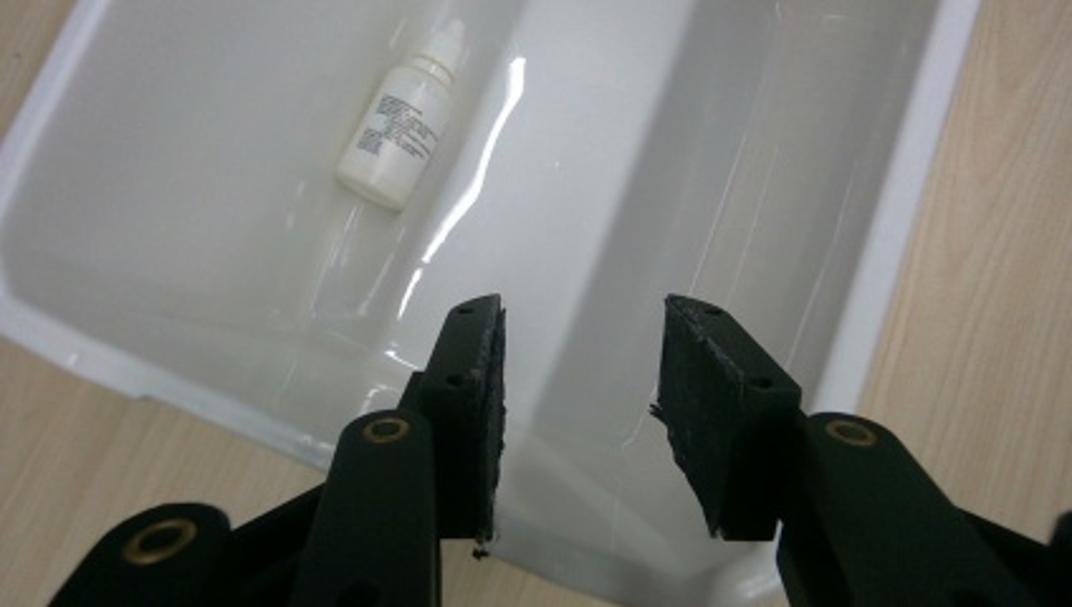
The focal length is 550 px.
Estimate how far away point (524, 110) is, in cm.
24.8
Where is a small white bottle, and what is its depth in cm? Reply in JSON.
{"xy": [403, 122], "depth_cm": 22.8}
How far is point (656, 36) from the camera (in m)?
0.249
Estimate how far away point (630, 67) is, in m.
0.248
